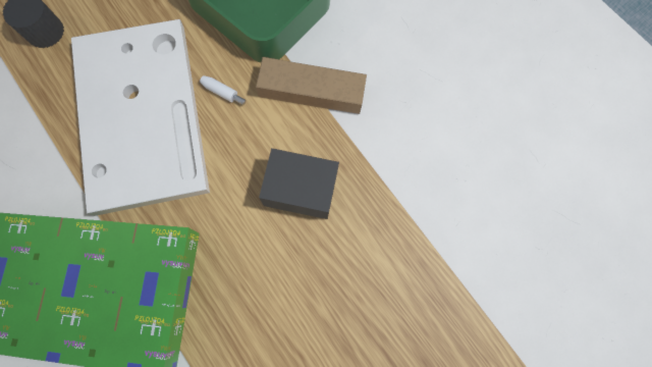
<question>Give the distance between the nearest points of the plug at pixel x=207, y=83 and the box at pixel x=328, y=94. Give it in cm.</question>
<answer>1</answer>
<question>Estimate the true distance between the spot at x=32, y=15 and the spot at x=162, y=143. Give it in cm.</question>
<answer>15</answer>
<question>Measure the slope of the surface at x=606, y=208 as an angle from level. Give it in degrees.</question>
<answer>0</answer>
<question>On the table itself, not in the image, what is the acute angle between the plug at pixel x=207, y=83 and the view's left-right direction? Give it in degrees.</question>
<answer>30</answer>
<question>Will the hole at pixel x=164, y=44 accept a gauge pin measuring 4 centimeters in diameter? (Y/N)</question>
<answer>N</answer>
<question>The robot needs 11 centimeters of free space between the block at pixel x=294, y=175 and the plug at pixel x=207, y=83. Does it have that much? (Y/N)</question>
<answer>N</answer>
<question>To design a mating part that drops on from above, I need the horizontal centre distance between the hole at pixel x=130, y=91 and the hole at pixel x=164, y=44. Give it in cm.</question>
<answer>5</answer>
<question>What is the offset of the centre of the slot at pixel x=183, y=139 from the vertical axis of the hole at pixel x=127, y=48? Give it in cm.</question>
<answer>10</answer>
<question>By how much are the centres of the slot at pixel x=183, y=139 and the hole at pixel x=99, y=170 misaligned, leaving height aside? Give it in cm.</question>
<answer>7</answer>
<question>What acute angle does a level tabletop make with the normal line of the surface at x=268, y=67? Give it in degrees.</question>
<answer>90</answer>
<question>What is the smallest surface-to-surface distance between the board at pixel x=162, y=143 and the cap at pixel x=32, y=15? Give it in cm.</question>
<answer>2</answer>
